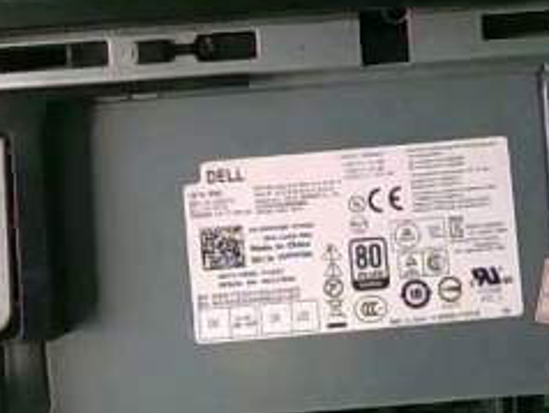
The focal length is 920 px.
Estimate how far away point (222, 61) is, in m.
0.207
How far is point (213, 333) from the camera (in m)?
0.214
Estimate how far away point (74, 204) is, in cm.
21.3
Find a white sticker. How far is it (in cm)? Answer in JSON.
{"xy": [351, 238], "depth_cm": 21.5}
